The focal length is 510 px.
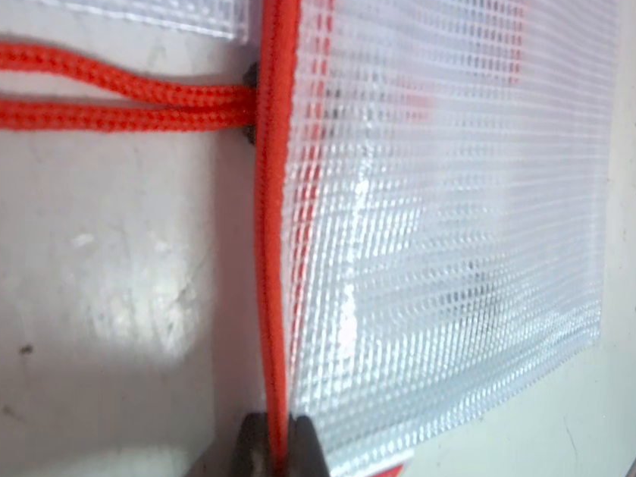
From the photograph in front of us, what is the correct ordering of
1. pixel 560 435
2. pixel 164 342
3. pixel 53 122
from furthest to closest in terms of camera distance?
1. pixel 560 435
2. pixel 164 342
3. pixel 53 122

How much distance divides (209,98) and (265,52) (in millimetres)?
12

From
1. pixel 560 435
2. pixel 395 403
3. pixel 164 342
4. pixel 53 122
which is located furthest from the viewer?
pixel 560 435

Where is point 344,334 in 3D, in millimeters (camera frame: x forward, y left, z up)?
(112, -5, -18)

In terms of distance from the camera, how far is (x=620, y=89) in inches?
8.33

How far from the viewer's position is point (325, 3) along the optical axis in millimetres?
87

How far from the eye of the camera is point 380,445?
0.13 m

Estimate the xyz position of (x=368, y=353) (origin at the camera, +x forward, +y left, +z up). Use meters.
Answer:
(0.118, -0.010, -0.023)

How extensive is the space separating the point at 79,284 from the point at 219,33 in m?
0.04

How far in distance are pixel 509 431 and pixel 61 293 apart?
0.16 m

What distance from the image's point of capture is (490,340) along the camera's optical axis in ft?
0.52

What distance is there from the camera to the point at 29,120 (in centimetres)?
6.0

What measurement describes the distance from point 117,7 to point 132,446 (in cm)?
6.4

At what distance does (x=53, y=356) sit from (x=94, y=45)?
41 mm

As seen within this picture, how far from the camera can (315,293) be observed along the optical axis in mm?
104

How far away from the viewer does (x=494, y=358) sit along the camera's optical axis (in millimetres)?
163

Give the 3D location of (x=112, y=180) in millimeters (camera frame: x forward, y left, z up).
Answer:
(71, 30, 8)

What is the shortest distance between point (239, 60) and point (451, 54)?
5.7cm

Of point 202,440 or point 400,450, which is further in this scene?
point 400,450

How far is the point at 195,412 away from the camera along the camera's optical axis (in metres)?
0.09

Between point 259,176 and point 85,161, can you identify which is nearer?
point 85,161

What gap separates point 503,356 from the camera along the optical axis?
0.17 metres

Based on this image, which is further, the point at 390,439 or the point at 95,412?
the point at 390,439
